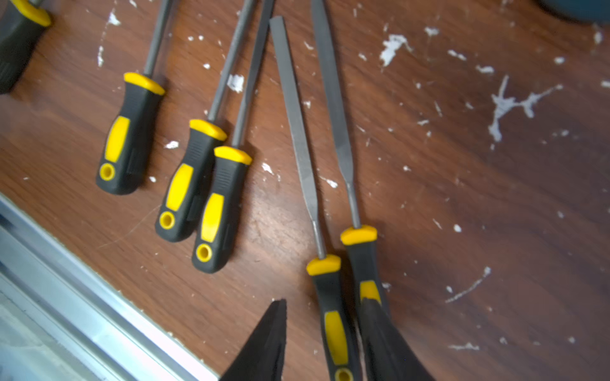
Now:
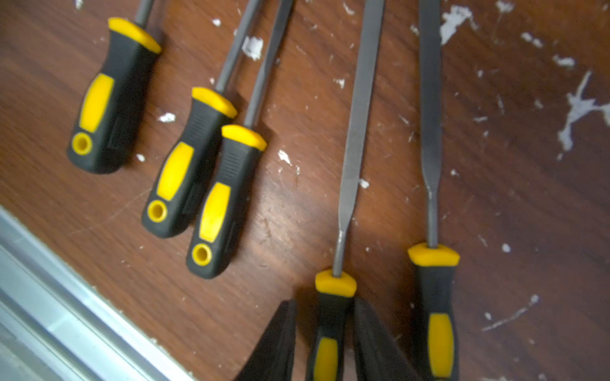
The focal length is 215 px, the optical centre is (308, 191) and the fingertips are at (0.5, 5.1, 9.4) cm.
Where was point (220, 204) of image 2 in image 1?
[216, 210]
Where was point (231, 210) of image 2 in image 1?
[226, 214]
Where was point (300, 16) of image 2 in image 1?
[271, 55]
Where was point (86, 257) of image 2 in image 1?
[112, 266]
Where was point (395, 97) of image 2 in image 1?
[351, 111]
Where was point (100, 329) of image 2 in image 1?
[125, 327]
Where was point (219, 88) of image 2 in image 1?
[210, 118]
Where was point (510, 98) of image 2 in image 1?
[445, 103]
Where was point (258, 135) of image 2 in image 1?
[243, 152]
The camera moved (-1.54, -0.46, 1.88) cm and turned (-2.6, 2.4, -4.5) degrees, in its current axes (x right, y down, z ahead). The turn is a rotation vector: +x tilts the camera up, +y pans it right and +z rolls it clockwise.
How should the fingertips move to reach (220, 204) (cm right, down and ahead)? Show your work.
In image 1: (216, 210)
Lens distortion: small
With the camera's turn undone = (216, 210) rotated by (2.6, -2.4, 4.5) degrees = (205, 193)
Shift in x = 205 - 220 = -15 px
Pixels from centre = 205 - 308 = -103 px
Depth = (focal length · move right - pixels from centre · move ahead) / shift = (215 · (-1.54) - (-103) · 1.88) / (-15) = (-331.1 - (-193.64)) / (-15) = -137.46 / (-15) = 9.2 cm
Right of the camera = (x - centre x) · depth / focal length = (220 - 308) · 9.2 / 215 = -3.8 cm
Down from the camera = (y - centre y) · depth / focal length = (204 - 191) · 9.2 / 215 = 0.6 cm
Offset = (right, down, depth) - fingertips = (-3.8, 0.6, 9.2) - (0.5, 5.1, 9.4) = (-4.3, -4.5, -0.2) cm
Would the fingertips close on that exact spot? no
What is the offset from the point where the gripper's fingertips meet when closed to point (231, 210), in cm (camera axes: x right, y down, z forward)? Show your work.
In image 1: (226, 214)
Lens distortion: small
With the camera's turn undone = (226, 214) rotated by (2.6, -2.4, 4.5) degrees = (215, 198)
Shift in x = 215 - 231 = -16 px
Pixels from centre = 215 - 308 = -93 px
Depth = (focal length · move right - pixels from centre · move ahead) / shift = (215 · (-1.54) - (-93) · 1.88) / (-16) = (-331.1 - (-174.84)) / (-16) = -156.26 / (-16) = 9.8 cm
Right of the camera = (x - centre x) · depth / focal length = (231 - 308) · 9.8 / 215 = -3.5 cm
Down from the camera = (y - centre y) · depth / focal length = (210 - 191) · 9.8 / 215 = 0.9 cm
Offset = (right, down, depth) - fingertips = (-3.5, 0.9, 9.8) - (0.5, 5.1, 9.4) = (-4.0, -4.2, 0.4) cm
Would the fingertips close on that exact spot? no
